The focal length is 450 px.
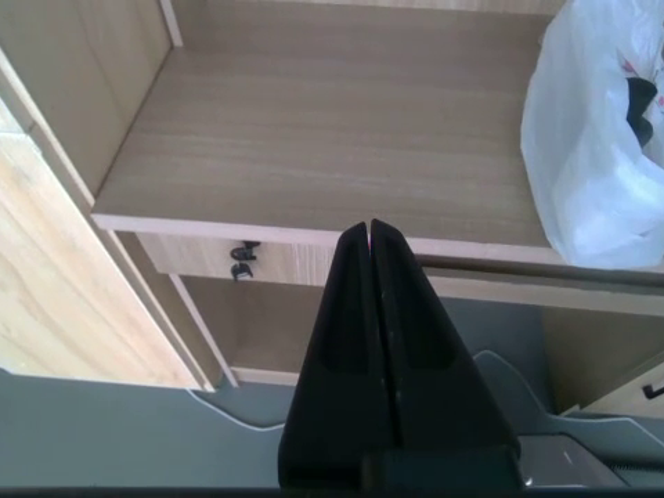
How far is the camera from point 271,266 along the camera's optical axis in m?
0.59

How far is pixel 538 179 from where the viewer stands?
497 mm

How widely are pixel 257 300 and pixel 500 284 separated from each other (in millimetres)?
684

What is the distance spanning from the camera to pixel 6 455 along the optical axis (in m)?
1.04

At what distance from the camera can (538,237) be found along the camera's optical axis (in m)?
0.50

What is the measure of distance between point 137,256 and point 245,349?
496mm

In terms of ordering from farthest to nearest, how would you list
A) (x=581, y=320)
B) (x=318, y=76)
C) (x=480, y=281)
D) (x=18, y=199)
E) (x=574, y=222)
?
1. (x=581, y=320)
2. (x=318, y=76)
3. (x=480, y=281)
4. (x=18, y=199)
5. (x=574, y=222)

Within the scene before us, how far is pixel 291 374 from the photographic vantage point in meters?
1.03

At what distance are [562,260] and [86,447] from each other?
3.630 ft

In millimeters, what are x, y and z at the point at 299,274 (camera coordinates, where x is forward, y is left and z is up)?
(604, 44, -34)

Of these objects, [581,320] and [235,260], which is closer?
[235,260]

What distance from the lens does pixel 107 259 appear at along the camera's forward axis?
588 millimetres

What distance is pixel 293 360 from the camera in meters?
1.05

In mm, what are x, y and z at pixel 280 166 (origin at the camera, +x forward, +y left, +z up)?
(548, 63, 99)

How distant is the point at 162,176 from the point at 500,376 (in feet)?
3.22

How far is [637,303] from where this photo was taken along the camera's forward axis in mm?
594

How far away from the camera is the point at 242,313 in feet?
3.58

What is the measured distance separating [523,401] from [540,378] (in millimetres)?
81

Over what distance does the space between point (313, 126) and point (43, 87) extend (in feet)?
0.99

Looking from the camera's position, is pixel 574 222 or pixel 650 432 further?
pixel 650 432

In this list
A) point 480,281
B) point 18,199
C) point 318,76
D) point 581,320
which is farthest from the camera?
point 581,320

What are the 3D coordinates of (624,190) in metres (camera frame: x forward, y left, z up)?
(0.394, -0.252, 0.051)

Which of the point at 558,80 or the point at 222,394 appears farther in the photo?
the point at 222,394
